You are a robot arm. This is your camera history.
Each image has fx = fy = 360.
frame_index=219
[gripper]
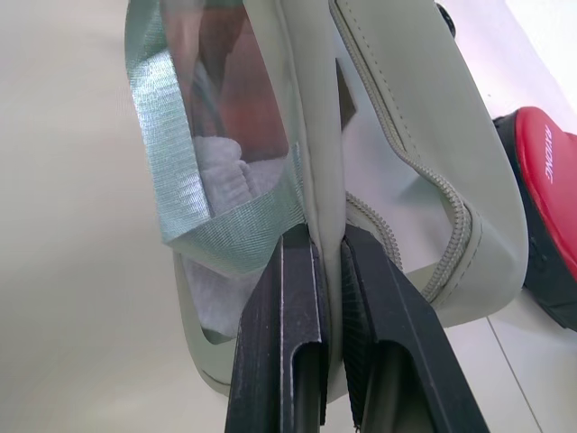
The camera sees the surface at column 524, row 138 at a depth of 30.5 centimetres.
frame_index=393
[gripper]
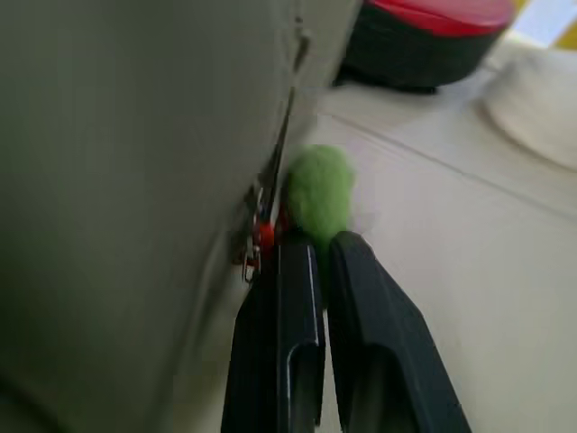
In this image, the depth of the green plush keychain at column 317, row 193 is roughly 8.8 centimetres.
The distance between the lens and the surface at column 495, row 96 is 26.4 centimetres.
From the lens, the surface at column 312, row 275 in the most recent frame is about 7.2 centimetres away.
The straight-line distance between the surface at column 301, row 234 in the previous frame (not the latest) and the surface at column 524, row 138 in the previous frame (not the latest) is 31.3 centimetres.
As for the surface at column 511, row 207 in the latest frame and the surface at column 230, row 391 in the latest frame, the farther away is the surface at column 511, row 207 in the latest frame.
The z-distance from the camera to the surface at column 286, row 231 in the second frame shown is 8.8 centimetres.
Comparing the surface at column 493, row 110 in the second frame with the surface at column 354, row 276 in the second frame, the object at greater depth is the surface at column 493, row 110 in the second frame.
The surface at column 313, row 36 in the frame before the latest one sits 8.7 centimetres from the camera.
